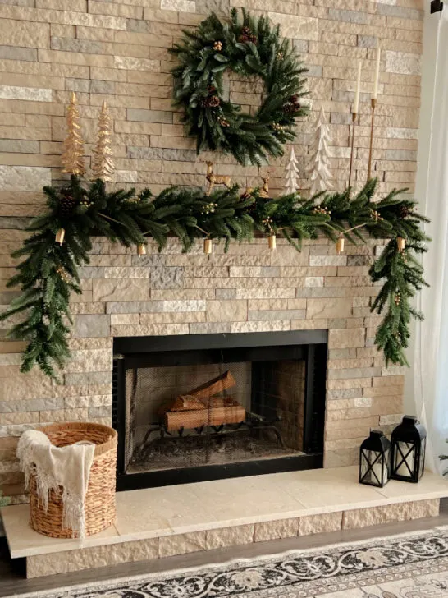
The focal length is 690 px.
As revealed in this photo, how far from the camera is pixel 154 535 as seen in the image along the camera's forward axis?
252 cm

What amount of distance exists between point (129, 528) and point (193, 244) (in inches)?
44.3

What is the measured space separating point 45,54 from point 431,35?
5.61ft

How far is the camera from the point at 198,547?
8.61 ft

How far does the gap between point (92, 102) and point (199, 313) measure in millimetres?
945

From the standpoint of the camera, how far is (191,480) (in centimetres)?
300

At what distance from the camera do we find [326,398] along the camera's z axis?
3160 millimetres

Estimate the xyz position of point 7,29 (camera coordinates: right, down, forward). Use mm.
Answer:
(-787, -981, 2498)

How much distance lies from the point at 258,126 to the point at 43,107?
2.75 ft

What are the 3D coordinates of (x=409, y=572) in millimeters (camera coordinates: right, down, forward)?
(683, 1006, 2523)

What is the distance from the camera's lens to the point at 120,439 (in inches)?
114

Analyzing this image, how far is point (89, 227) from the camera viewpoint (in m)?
2.46

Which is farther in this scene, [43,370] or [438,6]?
[438,6]

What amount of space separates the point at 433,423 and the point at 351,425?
40 centimetres

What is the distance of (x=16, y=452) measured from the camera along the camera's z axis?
8.42 feet

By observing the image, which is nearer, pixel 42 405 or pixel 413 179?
pixel 42 405

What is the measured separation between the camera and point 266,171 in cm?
291

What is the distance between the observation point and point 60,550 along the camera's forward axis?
2.40 metres

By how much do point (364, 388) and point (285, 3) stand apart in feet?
5.69

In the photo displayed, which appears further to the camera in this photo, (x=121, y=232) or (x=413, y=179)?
(x=413, y=179)

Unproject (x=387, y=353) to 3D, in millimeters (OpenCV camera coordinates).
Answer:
(724, 241, 3035)
